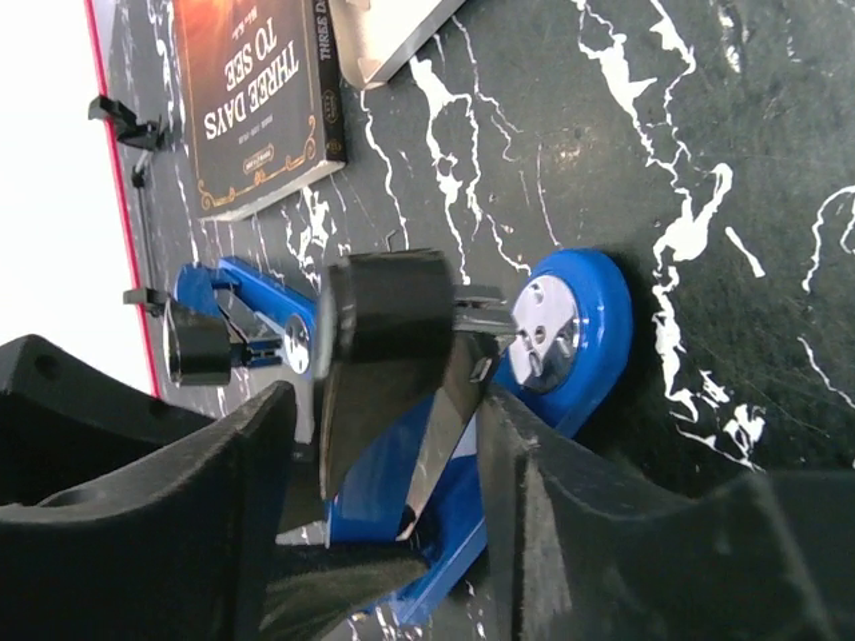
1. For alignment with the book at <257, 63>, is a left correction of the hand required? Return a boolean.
true
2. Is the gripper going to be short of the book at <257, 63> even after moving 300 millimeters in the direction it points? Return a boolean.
false
